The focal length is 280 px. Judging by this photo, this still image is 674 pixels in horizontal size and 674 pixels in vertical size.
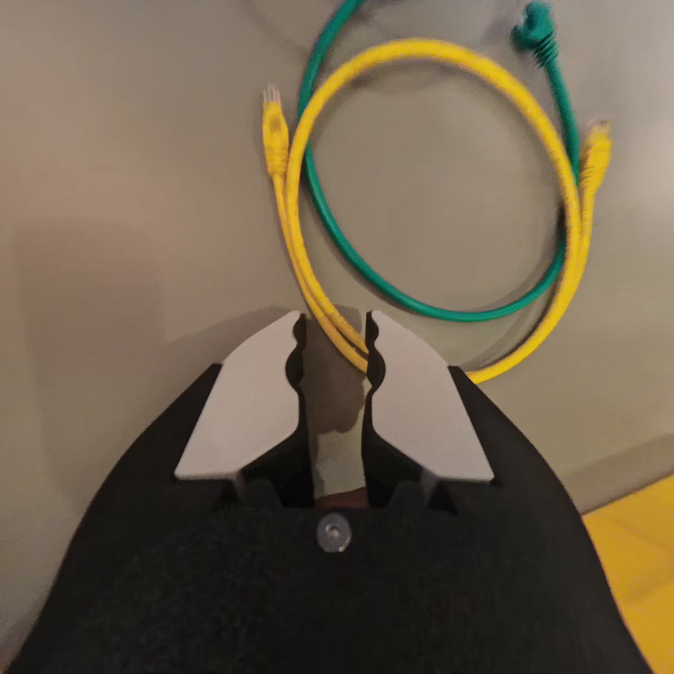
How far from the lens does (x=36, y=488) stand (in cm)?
12.3

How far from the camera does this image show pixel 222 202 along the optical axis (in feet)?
0.44

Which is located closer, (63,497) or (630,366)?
(63,497)

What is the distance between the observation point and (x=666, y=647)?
11.8cm

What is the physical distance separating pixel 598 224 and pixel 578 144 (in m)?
0.05

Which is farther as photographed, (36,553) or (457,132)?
(457,132)

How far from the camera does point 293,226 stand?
0.439 ft

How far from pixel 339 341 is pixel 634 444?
0.782 feet

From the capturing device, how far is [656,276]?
0.20 m

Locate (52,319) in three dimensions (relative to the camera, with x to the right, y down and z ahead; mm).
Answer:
(-122, -8, 121)

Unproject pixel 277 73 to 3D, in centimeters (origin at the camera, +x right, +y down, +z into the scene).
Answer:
(-2.9, -12.8, 13.7)

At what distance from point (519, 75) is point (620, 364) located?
20.0 cm

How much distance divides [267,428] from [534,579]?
0.06m

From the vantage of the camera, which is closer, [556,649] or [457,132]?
[556,649]

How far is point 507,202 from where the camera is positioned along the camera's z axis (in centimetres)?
17.2

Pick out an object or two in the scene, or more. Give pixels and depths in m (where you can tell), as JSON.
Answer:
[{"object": "green cord", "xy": [345, 245]}, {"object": "coiled yellow cord", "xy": [492, 73]}, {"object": "grey table", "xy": [109, 145], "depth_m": 0.122}]

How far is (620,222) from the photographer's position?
193 millimetres

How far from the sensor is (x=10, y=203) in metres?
0.12
